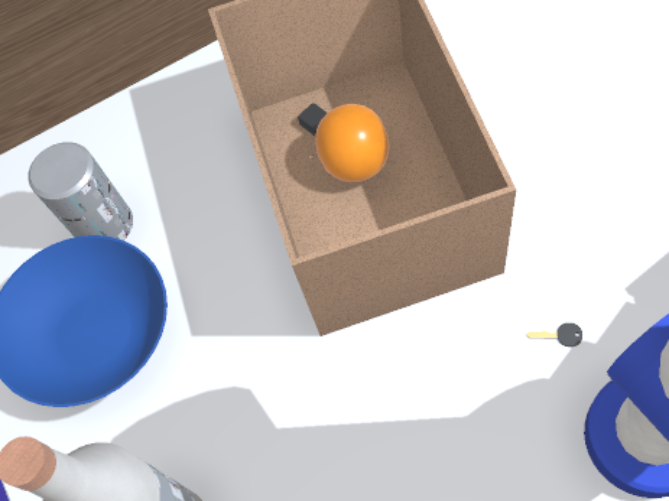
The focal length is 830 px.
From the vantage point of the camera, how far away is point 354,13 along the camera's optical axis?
0.884 metres

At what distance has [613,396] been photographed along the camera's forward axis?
74.1 cm

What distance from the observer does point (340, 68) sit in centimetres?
95.4

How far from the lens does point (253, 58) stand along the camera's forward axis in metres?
0.897

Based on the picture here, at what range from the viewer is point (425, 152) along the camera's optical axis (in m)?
0.918

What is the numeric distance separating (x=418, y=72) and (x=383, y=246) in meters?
0.286

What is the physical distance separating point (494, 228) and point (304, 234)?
22.9 centimetres

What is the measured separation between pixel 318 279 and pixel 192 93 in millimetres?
380

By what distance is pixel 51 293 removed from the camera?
88.5 centimetres

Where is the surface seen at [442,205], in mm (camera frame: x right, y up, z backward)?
(117, 48, -885)

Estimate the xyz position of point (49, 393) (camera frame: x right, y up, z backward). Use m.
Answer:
(-0.280, -0.141, -0.821)

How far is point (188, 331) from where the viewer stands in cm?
86.1

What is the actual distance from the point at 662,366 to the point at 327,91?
0.537 metres

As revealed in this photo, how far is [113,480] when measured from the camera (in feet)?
1.909
